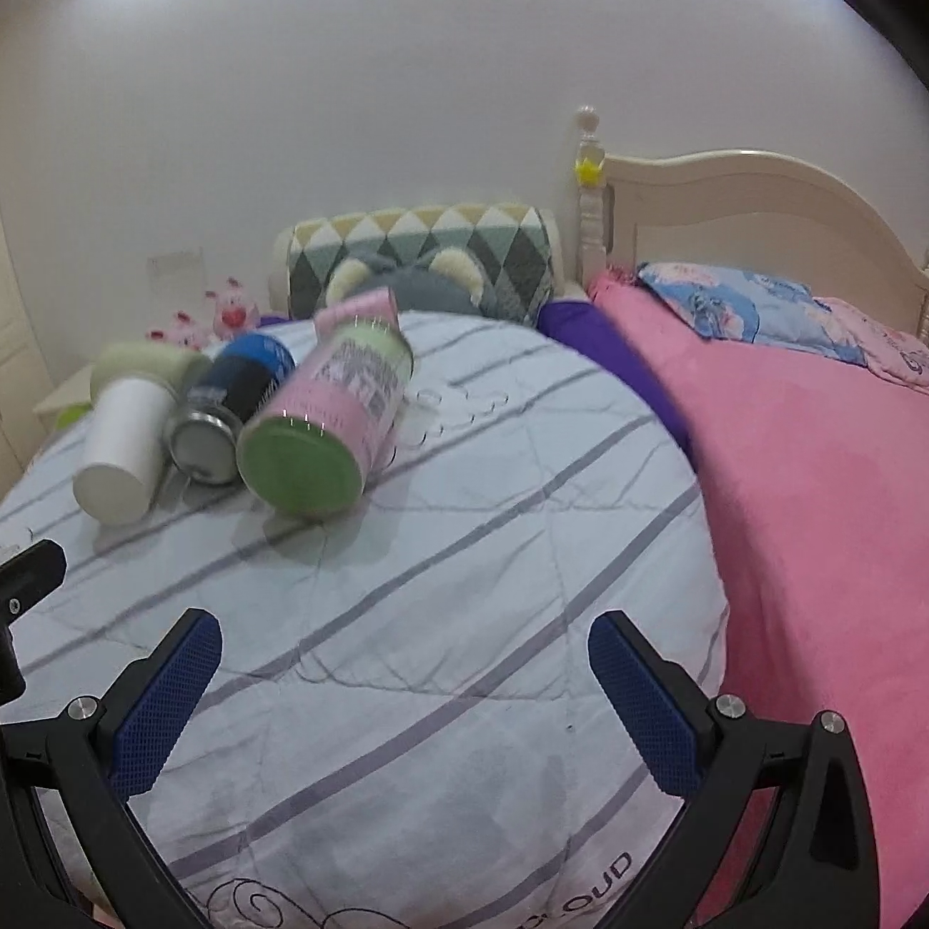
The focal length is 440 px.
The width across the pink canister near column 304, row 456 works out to 5.9 centimetres.
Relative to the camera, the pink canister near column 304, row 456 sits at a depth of 19.8 centimetres.
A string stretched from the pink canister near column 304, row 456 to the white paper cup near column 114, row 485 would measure 12.5 centimetres.
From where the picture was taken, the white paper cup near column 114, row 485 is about 21.7 centimetres away.
